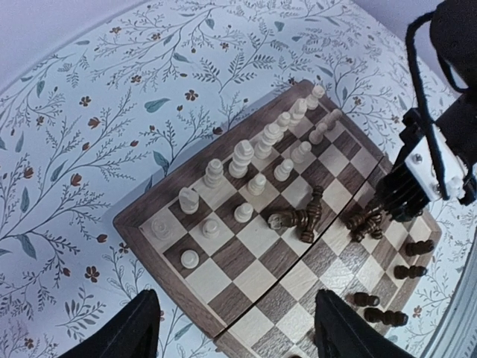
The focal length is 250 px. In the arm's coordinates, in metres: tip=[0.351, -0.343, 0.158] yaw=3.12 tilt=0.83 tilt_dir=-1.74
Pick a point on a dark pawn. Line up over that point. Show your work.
Dark pawn: pixel (401, 271)
Where the gripper would land: (215, 285)
Error right in the image ≈ 0.202 m
Error up in the image ≈ -0.004 m
Image right, in the arm's axes = (cos(yaw), sin(yaw)) = (cos(3.12), sin(3.12)) = (-1.000, 0.022)
Image up, in the arm's axes = (-sin(yaw), cos(yaw)) = (-0.022, -1.000)
Move = error right · image right + error up · image up = 0.202 · (-1.000, 0.022) + (-0.004) · (-0.022, -1.000) = (-0.202, 0.008) m
New position = tip + move = (0.351, -0.343) + (-0.202, 0.008) = (0.149, -0.335) m
Length of the move = √((-0.202)² + 0.008²) = 0.202 m
Lined up to begin with (within 0.02 m)? 0.202 ≥ 0.02, so no
